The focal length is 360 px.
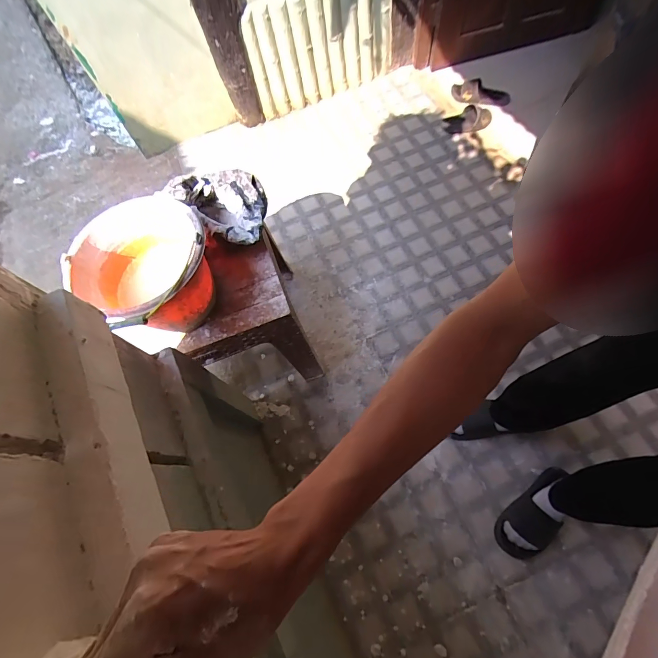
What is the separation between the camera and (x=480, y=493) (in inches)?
41.14

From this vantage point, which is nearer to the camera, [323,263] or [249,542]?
[249,542]

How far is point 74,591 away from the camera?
0.288 m

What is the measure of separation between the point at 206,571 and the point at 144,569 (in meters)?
0.033

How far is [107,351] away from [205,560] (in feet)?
1.092

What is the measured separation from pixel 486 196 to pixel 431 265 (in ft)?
1.271

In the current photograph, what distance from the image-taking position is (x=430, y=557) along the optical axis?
3.314ft

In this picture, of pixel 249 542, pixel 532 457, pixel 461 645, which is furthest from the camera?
pixel 532 457

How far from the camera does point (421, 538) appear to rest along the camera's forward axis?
1.027 metres

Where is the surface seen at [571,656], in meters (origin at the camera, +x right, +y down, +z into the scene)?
(0.589, 0.796, 0.880)

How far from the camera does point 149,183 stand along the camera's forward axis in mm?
1587

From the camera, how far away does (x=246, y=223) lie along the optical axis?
0.829m

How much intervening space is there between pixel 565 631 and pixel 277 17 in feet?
6.725

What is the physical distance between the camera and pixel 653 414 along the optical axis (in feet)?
3.488

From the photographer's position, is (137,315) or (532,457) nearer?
(137,315)

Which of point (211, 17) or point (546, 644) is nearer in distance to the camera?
point (546, 644)

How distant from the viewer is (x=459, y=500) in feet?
3.402

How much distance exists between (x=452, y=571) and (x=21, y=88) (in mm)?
2816

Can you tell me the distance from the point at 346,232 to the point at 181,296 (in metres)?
0.900

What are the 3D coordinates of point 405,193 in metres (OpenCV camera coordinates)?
(0.318, -0.559, 1.498)

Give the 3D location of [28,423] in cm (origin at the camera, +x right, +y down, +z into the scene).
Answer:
(-27.5, 8.7, 33.2)

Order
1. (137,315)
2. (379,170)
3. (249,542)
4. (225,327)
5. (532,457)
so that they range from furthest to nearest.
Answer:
1. (379,170)
2. (532,457)
3. (225,327)
4. (137,315)
5. (249,542)

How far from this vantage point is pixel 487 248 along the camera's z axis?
1.362 meters
